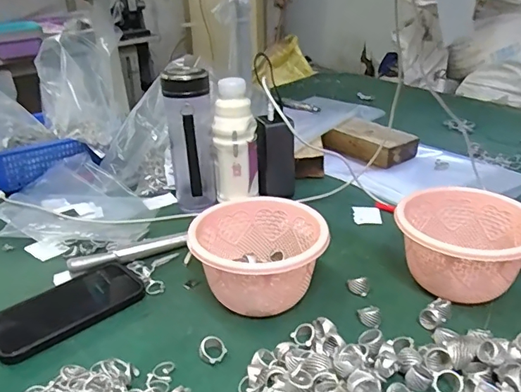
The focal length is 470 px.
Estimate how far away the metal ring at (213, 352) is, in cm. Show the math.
Edge pixels: (213, 335), (213, 365)
Physical span ≈ 2.9 cm
Span in pixels = 365 − 335 = 30 px
Depth = focal length × physical span ÷ span in pixels = 470 × 2.9 ÷ 30 = 45.4 cm
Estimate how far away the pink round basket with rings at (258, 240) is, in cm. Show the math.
Edge pixels: (186, 241), (330, 241)
Physical span ≈ 16.0 cm
Span in pixels = 330 − 186 = 144 px
Depth = focal length × physical span ÷ span in pixels = 470 × 16.0 ÷ 144 = 52.2 cm
